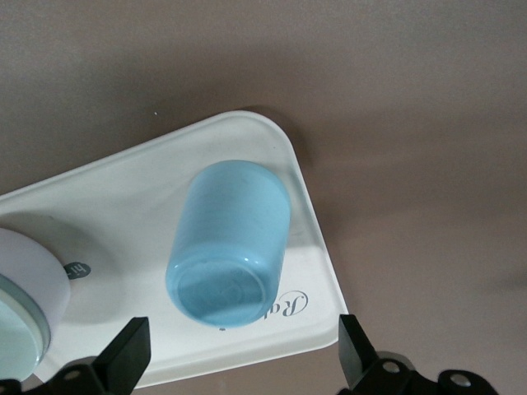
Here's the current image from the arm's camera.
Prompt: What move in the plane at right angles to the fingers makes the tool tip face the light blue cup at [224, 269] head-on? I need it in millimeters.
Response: Left by 8 millimetres, up by 34 millimetres

